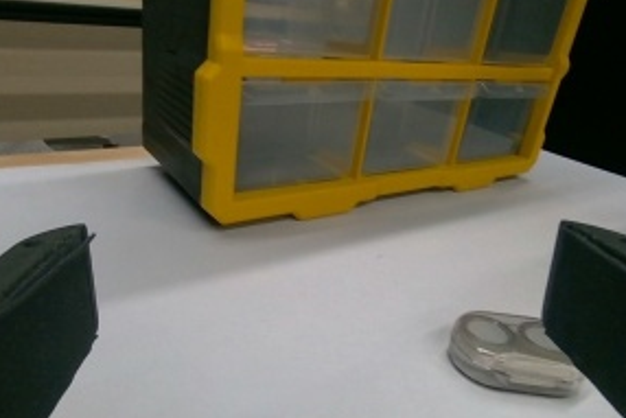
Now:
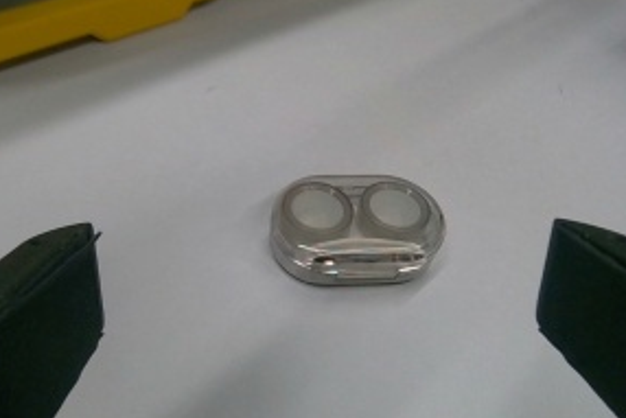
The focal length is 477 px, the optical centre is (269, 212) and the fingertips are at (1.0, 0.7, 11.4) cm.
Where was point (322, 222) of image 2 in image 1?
[493, 339]
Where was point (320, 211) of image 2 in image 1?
[489, 333]
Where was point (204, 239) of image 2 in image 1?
[397, 346]
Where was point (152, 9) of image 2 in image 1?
[332, 203]
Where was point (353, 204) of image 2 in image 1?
[513, 332]
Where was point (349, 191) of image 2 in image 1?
[508, 324]
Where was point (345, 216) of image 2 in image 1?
[509, 339]
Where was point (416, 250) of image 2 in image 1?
[571, 369]
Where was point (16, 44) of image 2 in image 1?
[251, 212]
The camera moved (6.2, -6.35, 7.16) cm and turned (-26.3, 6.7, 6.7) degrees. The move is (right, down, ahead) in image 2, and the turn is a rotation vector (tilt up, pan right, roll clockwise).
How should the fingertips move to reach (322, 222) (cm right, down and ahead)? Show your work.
Match in image 1: (493, 339)
Lens distortion: small
Without the rotation = (493, 339) rotated by (26.3, -6.7, -6.7) degrees = (427, 93)
Shift in y = 93 − 222 = -129 px
Pixels from centre = 93 − 212 = -119 px
Depth = (focal length × move down − pixels from centre × move ahead) / shift = (477 × (-6.35) − (-119) × 7.16) / (-129) = (-3028.95 − (-852.04)) / (-129) = -2176.91 / (-129) = 16.9 cm
Right of the camera = (x − centre x) × depth / focal length = (322 − 269) × 16.9 / 477 = 1.9 cm
Down from the camera = (y − centre y) × depth / focal length = (222 − 212) × 16.9 / 477 = 0.4 cm
Offset = (right, down, depth) − fingertips = (1.9, 0.4, 16.9) − (1.0, 0.7, 11.4) = (0.9, -0.3, 5.5) cm
Between the fingers? no
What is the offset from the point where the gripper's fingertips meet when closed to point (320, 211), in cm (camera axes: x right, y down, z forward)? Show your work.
Match in image 1: (489, 333)
Lens distortion: small
Without the rotation = (489, 333) rotated by (26.3, -6.7, -6.7) degrees = (424, 87)
Shift in y = 87 − 211 = -124 px
Pixels from centre = 87 − 212 = -125 px
Depth = (focal length × move down − pixels from centre × move ahead) / shift = (477 × (-6.35) − (-125) × 7.16) / (-124) = (-3028.95 − (-895)) / (-124) = -2133.95 / (-124) = 17.2 cm
Right of the camera = (x − centre x) × depth / focal length = (320 − 269) × 17.2 / 477 = 1.8 cm
Down from the camera = (y − centre y) × depth / focal length = (211 − 212) × 17.2 / 477 = 0.0 cm
Offset = (right, down, depth) − fingertips = (1.8, 0.0, 17.2) − (1.0, 0.7, 11.4) = (0.8, -0.7, 5.8) cm
Between the fingers? no
